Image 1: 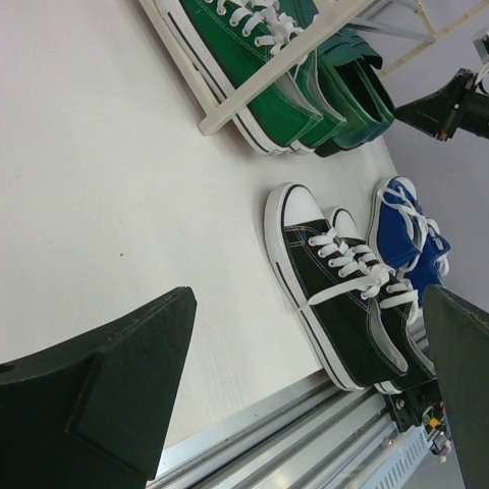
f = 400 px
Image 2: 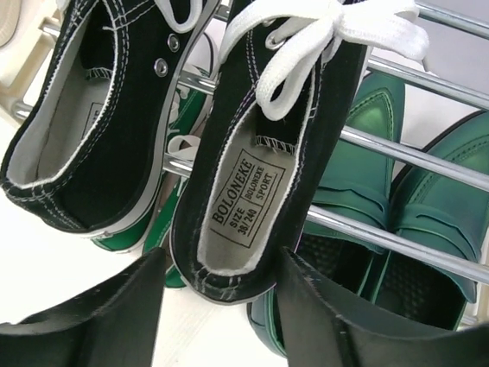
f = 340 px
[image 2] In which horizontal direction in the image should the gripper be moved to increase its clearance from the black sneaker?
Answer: Right.
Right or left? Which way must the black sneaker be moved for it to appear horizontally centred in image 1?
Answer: Left.
